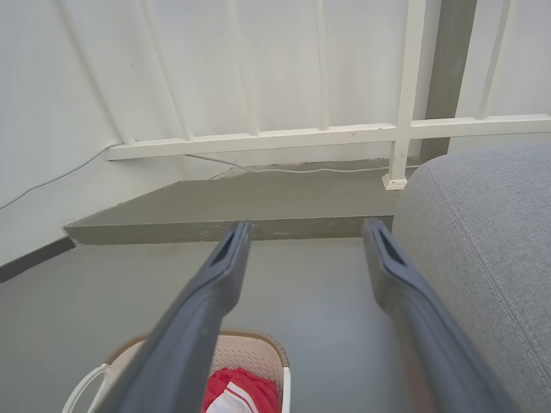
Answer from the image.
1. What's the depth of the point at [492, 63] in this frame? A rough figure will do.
about 61 cm
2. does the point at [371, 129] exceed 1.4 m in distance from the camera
no
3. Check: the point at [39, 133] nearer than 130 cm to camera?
yes
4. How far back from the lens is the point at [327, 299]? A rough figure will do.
about 61 cm
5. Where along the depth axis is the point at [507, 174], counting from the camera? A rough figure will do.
about 32 cm
